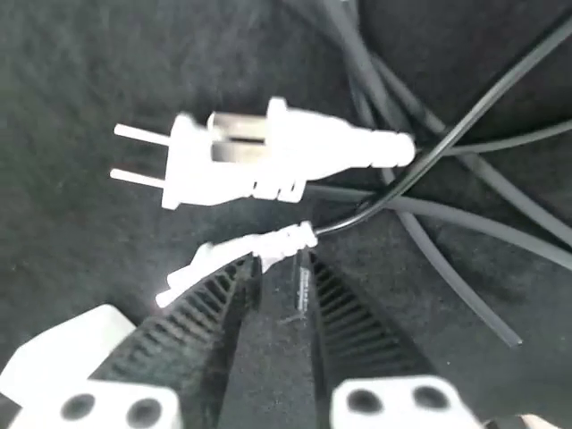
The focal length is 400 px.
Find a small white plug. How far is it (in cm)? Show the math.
Position in the image: (264, 158)
Edges: (168, 156), (413, 143)
Size in pixels = sqrt((413 - 168)**2 + (156 - 143)**2) = 245 px
Physical size ~ 6.2 cm
Distance from the camera = focal length * physical size / size in pixels = 400 * 6.2 / 245 = 10.1 cm
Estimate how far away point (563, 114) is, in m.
0.11
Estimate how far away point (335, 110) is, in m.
0.11
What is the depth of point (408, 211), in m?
0.12
